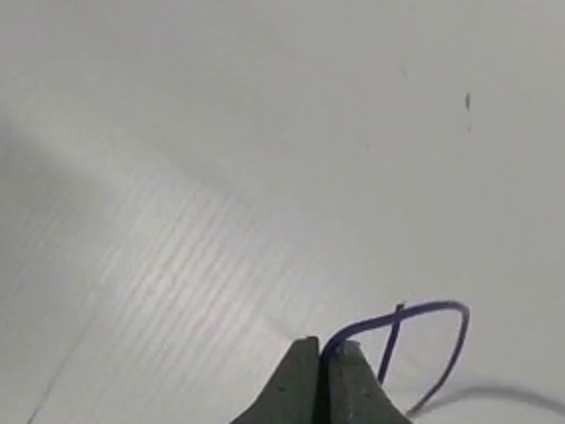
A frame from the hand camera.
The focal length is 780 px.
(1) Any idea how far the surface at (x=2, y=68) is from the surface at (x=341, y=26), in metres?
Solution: 0.125m.
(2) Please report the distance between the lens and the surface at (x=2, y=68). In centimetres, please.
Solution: 26.7cm.
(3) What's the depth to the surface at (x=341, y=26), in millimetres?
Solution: 308mm.
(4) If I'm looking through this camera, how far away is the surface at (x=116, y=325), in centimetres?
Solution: 28.9cm.
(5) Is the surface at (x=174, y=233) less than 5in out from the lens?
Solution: No.
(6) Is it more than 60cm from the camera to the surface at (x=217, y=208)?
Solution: No.
